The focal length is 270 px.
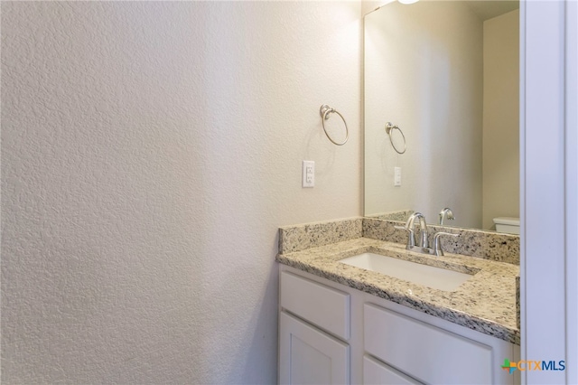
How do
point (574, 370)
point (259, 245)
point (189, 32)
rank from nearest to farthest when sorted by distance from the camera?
point (574, 370), point (189, 32), point (259, 245)

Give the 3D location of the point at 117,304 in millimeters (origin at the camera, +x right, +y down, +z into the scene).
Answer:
(-483, 315, 770)

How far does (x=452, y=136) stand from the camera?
1244 mm

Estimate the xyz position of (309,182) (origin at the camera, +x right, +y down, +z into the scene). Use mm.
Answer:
(88, -45, 1183)

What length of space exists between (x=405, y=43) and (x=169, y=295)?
1525mm

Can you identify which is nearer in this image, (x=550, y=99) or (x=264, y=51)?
(x=550, y=99)

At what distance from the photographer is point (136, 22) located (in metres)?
0.79

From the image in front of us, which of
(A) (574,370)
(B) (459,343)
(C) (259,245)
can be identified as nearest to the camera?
(A) (574,370)

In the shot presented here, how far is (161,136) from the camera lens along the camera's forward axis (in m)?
0.83

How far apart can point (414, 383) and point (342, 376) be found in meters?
0.23

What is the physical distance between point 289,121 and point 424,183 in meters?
0.72

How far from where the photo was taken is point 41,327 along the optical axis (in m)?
0.67

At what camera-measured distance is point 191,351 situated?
2.93 feet

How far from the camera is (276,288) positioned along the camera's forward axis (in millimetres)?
1099

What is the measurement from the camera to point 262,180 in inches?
41.1

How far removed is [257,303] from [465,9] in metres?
1.53

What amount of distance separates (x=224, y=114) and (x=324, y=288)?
2.24 ft

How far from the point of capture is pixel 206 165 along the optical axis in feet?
2.99

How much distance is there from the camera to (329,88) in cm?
126

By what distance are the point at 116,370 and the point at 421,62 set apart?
1.71 meters

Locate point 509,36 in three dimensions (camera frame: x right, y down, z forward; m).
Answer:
(0.83, -0.59, 1.02)

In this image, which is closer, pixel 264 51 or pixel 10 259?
pixel 10 259
